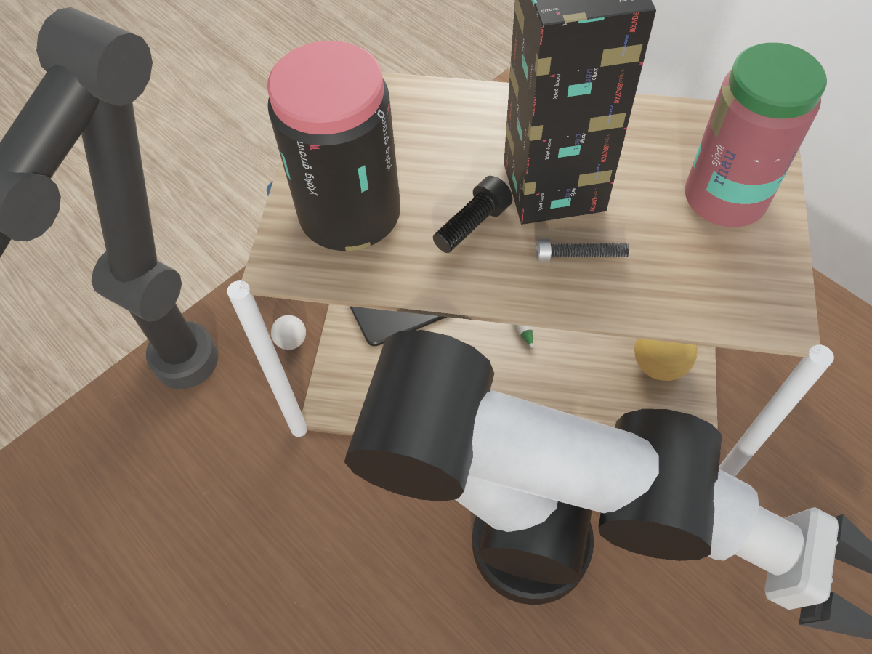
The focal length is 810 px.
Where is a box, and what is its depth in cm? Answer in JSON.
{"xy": [571, 101], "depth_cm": 56.0}
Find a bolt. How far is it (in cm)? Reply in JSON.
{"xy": [579, 250], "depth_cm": 64.2}
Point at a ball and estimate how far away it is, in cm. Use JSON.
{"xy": [288, 332], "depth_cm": 91.3}
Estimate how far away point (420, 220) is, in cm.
67.9
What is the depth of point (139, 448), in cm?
88.6
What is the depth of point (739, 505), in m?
0.657
